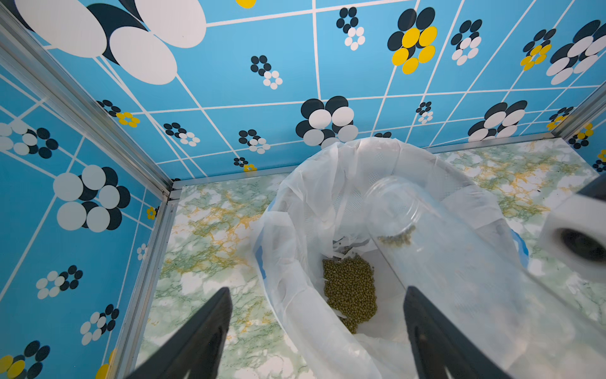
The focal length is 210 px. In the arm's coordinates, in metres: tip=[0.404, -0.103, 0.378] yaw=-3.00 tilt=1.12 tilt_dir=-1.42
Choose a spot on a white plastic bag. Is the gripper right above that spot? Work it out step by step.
White plastic bag: pixel (291, 223)
Going straight down, the gripper lands at: (314, 321)
Error right in the image ~ -0.023 m
Error up in the image ~ 0.080 m
Image right, in the arm's axes = (cos(yaw), sin(yaw)) = (cos(-3.00), sin(-3.00)) = (-0.990, -0.141)
Image up, in the arm's axes = (-sin(yaw), cos(yaw)) = (0.141, -0.990)
Move = error right * image right + error up * image up = -0.023 * (-0.990, -0.141) + 0.080 * (0.141, -0.990) = (0.034, -0.076) m
Target = tip + move = (0.404, -0.103) + (0.034, -0.076) = (0.438, -0.179) m
Distance to move = sqrt(0.034**2 + (-0.076)**2) = 0.083 m
Lined up (within 0.02 m)? 0.083 >= 0.02, so no
